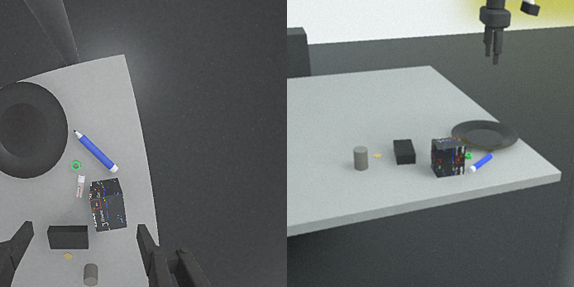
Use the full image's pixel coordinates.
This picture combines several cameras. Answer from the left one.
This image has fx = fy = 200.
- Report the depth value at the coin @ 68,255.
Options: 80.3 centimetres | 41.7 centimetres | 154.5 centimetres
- 41.7 centimetres
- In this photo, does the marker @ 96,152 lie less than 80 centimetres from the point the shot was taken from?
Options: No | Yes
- Yes
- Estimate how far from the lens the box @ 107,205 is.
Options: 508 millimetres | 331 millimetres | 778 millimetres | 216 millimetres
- 331 millimetres
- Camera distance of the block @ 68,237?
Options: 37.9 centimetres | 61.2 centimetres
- 37.9 centimetres
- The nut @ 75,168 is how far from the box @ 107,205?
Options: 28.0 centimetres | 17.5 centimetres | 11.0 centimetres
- 11.0 centimetres
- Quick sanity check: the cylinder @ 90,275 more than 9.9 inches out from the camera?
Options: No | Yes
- Yes
